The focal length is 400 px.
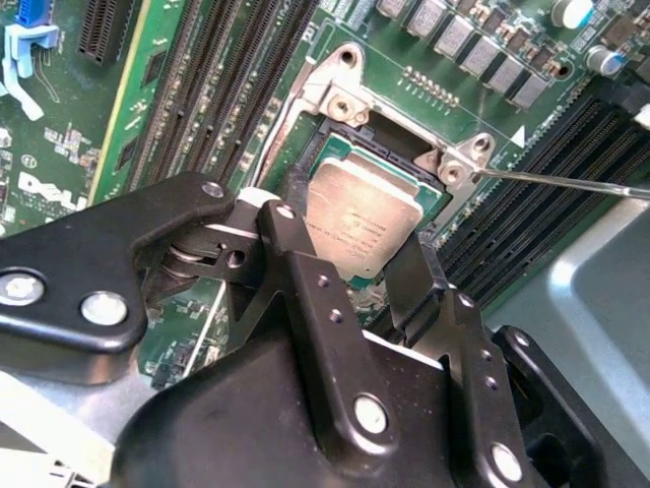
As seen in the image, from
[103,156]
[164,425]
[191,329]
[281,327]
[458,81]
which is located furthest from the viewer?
[191,329]

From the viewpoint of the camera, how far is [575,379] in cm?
14.4

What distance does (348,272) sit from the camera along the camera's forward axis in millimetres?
156

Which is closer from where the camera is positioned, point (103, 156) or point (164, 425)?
point (164, 425)

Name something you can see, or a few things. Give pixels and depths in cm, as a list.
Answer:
- thin locking lever (568, 184): 11.0 cm

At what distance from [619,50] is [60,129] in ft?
0.607

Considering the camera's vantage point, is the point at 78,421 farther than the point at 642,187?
No

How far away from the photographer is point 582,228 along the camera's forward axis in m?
0.165

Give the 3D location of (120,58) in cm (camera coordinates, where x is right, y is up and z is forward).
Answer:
(-6.4, 5.8, 12.6)

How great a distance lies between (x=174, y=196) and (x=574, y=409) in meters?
0.108

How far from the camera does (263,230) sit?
10.5cm

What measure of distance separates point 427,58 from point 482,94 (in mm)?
23

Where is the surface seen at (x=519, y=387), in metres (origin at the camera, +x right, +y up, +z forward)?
(0.052, -0.039, 0.105)

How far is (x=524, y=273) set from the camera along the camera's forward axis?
175mm

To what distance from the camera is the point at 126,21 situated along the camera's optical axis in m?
0.118

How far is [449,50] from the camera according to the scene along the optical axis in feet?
0.388

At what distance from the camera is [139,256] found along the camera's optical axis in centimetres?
7.7

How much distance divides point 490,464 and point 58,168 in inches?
6.39
